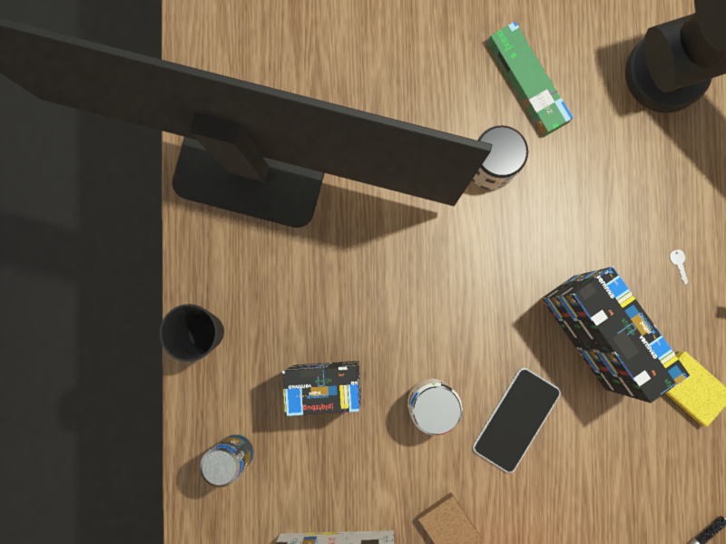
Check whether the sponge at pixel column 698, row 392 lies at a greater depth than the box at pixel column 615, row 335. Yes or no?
yes
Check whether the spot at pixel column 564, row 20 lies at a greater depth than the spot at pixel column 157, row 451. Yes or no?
no
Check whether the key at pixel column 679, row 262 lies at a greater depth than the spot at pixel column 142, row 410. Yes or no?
no
